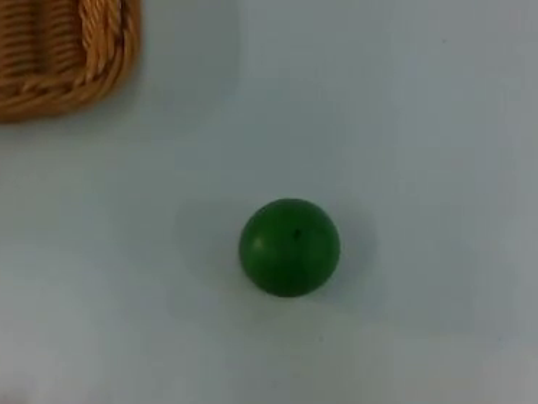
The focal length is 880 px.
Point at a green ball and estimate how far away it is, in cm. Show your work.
Position in the image: (289, 241)
Endpoints: (240, 248), (339, 248)
Size in pixels = 339 - 240 = 99 px
True size ≈ 4.4 cm
Depth = focal length · true size / size in pixels = 880 · 4.4 / 99 = 39.1 cm
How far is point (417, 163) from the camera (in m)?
0.429
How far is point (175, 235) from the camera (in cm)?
41.7
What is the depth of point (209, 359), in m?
0.397
